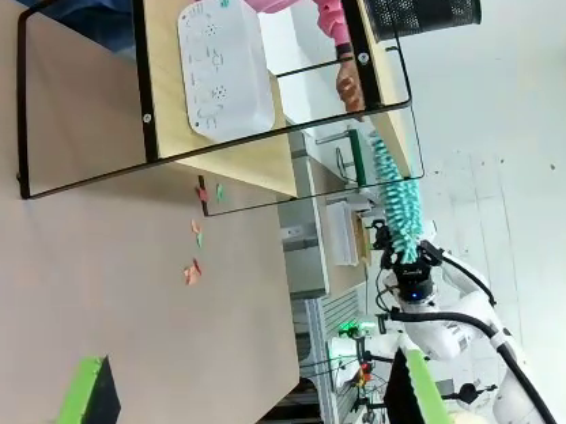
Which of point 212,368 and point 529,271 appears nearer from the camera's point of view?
point 212,368

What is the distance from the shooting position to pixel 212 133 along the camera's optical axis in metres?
0.45

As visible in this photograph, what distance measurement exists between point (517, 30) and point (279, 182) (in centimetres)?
327.5

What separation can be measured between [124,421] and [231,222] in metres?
0.50

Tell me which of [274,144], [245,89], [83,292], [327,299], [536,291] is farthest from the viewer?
[536,291]

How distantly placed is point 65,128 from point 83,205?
0.09m

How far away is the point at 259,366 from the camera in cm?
95.2

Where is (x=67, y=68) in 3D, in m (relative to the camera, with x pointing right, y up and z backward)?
(-0.256, 0.177, -0.536)

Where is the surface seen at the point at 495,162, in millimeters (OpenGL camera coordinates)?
(1629, 392, -3514)

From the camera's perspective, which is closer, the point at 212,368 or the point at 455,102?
the point at 212,368

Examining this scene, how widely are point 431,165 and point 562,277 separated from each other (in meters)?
1.32

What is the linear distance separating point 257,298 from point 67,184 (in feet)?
1.90

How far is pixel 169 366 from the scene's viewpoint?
2.088 feet

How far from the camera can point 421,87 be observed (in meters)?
3.79

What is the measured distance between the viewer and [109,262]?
21.97 inches

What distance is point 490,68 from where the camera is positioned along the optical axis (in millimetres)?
3610

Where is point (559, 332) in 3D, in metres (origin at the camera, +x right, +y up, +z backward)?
(2.085, -0.859, -3.203)

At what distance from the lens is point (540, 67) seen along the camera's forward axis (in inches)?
136.67

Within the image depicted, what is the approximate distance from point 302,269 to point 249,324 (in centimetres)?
150.0

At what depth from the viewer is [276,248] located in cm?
120.5

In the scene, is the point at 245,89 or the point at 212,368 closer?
the point at 245,89

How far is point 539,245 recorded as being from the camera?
10.919 ft

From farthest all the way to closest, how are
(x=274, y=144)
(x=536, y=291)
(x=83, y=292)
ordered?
(x=536, y=291) → (x=274, y=144) → (x=83, y=292)
